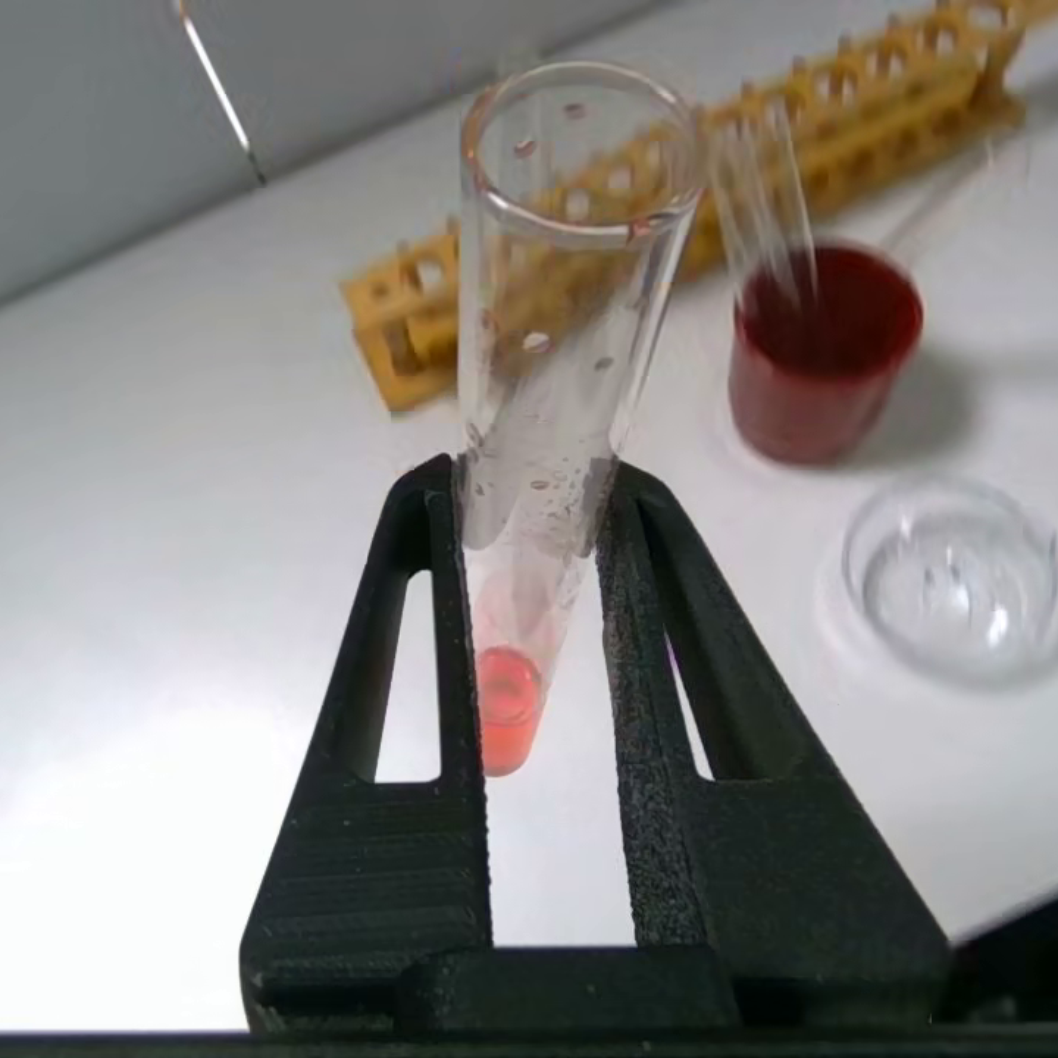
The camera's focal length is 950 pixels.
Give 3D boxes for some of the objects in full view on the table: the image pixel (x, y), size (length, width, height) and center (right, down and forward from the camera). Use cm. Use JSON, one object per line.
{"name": "red plastic cup", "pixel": [807, 387], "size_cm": [8.9, 7.6, 9.2], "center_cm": [14.0, -7.9, 48.2]}

